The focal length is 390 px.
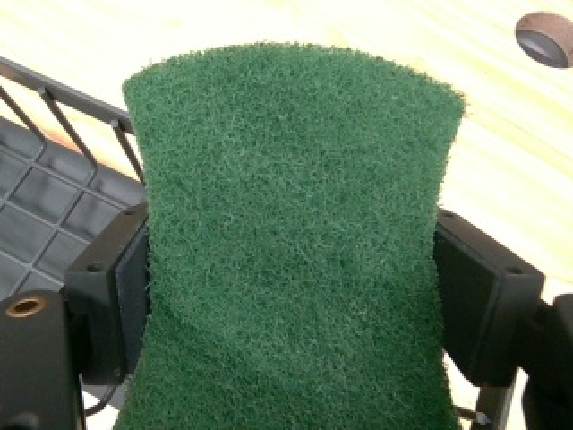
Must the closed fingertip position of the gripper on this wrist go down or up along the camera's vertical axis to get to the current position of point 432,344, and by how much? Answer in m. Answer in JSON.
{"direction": "down", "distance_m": 0.019}

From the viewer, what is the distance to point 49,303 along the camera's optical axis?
2.38 inches

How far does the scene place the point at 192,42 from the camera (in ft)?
0.821

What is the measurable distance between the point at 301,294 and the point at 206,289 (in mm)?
18

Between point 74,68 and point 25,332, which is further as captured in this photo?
point 74,68

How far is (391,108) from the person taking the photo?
7.2 cm

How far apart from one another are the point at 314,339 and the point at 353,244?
0.061ft

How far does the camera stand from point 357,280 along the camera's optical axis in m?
0.073

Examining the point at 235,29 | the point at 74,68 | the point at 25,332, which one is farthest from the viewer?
the point at 235,29

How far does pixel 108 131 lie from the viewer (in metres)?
0.222

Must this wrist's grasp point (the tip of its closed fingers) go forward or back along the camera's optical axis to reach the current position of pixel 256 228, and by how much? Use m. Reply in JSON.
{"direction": "back", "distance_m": 0.042}

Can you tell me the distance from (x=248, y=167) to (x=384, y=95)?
28mm

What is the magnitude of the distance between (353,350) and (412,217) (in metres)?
0.027

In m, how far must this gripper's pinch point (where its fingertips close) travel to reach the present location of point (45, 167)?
0.122

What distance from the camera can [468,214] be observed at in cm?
23.2

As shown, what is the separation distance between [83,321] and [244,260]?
0.096ft

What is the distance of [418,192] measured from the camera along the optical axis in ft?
0.247

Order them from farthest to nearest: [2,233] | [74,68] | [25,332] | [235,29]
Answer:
[235,29]
[74,68]
[2,233]
[25,332]

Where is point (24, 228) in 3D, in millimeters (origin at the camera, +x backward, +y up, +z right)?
(-170, -6, -122)

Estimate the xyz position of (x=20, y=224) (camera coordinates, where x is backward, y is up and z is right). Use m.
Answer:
(-0.171, -0.005, -0.124)

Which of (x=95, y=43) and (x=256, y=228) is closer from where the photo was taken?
(x=256, y=228)

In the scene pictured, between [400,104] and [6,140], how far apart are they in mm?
186

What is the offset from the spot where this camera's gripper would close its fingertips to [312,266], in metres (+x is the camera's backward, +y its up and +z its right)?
(0.042, -0.003, 0.006)

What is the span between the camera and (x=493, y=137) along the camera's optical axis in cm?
25.2

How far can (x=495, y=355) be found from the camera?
0.070 meters

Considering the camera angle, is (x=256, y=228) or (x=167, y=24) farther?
(x=167, y=24)

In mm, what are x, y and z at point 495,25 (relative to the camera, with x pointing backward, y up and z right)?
(-285, 132, 145)
